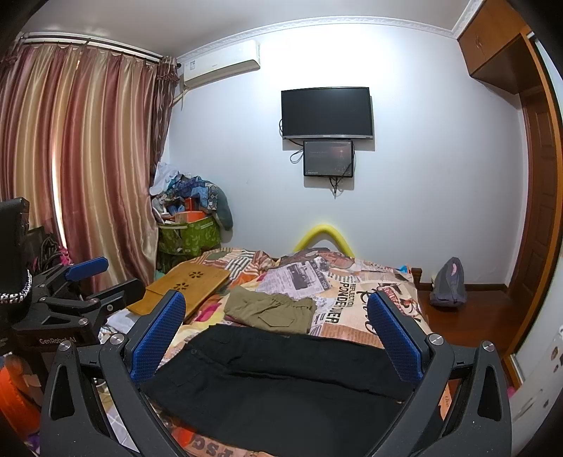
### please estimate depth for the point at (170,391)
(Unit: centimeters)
The depth is 33.6 centimeters.

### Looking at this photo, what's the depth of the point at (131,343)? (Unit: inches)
Approximately 2.6 inches.

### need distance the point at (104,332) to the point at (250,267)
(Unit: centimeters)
Roughly 93.2 centimeters in a straight line.

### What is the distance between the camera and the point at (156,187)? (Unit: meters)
That's 1.927 meters.

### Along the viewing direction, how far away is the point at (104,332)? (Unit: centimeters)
Estimated at 68.6 centimeters.

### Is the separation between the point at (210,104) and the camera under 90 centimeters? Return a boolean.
False

